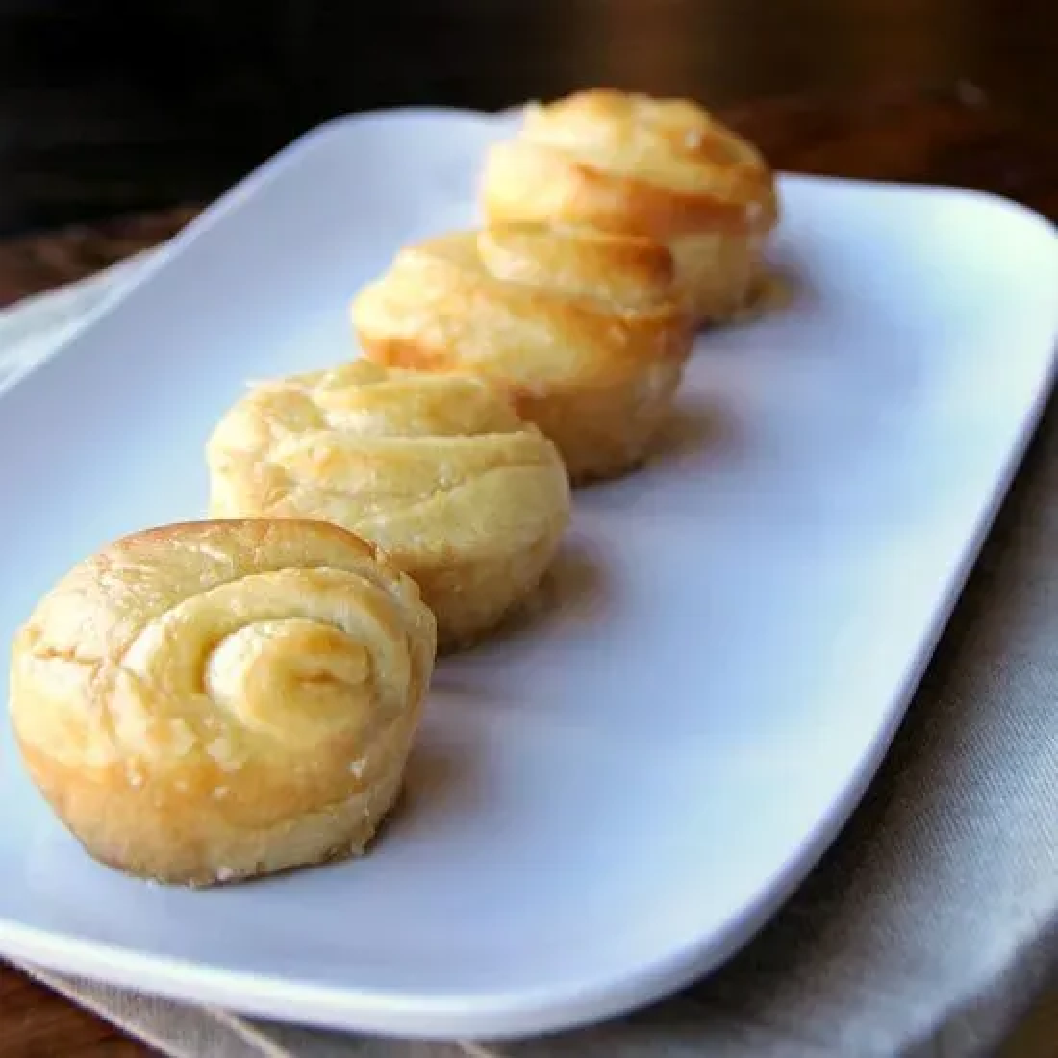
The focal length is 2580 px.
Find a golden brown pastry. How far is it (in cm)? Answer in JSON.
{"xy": [222, 699], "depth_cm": 41.1}
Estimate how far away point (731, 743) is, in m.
0.448
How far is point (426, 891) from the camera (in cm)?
41.4
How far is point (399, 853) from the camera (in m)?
0.422
